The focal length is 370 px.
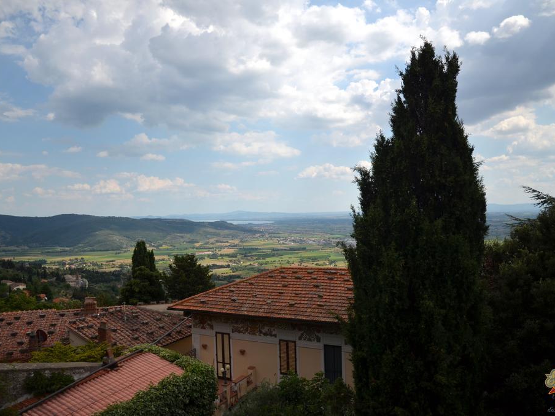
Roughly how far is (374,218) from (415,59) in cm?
368

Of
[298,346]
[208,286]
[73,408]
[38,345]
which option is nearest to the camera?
[73,408]

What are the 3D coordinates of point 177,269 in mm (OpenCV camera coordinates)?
(-10998, 6782, 40909)

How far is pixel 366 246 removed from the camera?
296 inches

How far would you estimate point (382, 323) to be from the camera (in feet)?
22.5

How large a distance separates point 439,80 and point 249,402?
8.52 meters

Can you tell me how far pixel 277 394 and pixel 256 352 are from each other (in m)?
4.73

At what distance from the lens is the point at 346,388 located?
8.19m

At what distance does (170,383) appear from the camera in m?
9.98

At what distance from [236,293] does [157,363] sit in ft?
13.7

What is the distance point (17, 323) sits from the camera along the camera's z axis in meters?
23.2

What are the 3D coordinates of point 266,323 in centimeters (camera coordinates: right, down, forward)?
(-40, 411, 1321)

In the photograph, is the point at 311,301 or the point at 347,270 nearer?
the point at 311,301

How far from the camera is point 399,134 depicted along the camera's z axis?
7.93 m

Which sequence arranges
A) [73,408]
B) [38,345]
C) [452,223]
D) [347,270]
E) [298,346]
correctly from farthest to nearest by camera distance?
[38,345] > [347,270] > [298,346] > [73,408] > [452,223]

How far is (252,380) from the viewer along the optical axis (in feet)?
43.7

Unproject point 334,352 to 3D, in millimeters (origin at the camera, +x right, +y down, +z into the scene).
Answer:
(1871, 4703, 12115)

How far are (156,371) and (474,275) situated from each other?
9.06m

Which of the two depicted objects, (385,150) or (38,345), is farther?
(38,345)

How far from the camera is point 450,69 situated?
25.6 ft

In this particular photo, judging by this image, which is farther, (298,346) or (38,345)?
(38,345)

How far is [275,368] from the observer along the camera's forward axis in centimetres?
1296

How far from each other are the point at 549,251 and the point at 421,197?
135 inches
